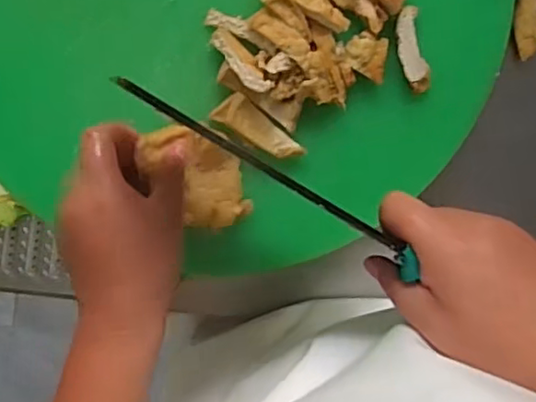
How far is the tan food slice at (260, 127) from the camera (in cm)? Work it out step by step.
Edge pixels: (220, 103), (304, 154)
True span ≈ 6.7 cm
Apparent span = sqrt((304 - 220)^2 + (154 - 103)^2) = 98 px
Focal length ≈ 620 px
Distance = focal length * true span / apparent span = 620 * 6.7 / 98 = 42.4 cm
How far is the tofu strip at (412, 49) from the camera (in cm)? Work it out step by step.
Edge pixels: (403, 8), (420, 93)
True span ≈ 6.0 cm
Apparent span = sqrt((420 - 403)^2 + (93 - 8)^2) = 87 px
Distance = focal length * true span / apparent span = 620 * 6.0 / 87 = 42.8 cm
